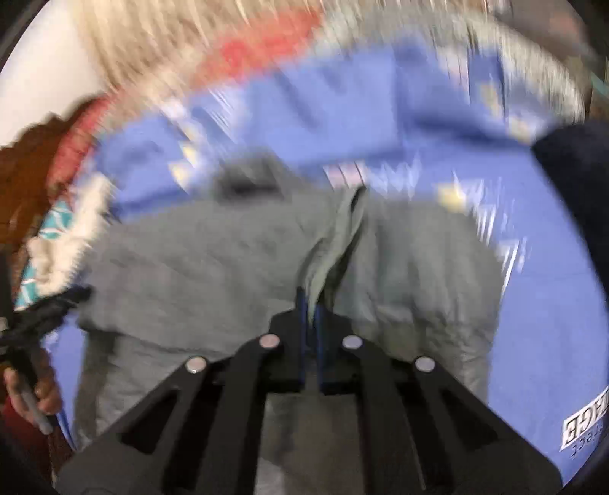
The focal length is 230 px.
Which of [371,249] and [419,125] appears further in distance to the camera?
[419,125]

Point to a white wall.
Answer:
(42, 88)

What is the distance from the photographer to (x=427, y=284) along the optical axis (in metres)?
0.133

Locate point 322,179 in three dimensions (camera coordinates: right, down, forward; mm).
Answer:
(19, -81, 302)

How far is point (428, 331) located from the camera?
0.122m

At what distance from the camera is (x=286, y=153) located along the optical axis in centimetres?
32.4

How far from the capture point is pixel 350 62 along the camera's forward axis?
0.910 feet

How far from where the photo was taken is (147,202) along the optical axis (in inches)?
15.56

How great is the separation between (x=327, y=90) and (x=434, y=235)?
10.62 inches

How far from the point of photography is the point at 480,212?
21.2cm

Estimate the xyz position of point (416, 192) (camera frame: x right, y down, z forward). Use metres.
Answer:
(0.128, -0.056, 0.249)

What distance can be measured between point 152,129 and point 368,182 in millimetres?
487

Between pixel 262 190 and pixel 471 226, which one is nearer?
pixel 471 226

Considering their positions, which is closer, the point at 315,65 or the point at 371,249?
the point at 371,249

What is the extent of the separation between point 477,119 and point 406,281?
11.87 inches

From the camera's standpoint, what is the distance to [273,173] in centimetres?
26.1

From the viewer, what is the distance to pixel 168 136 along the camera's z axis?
39.4 centimetres

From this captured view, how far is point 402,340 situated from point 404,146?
261 mm
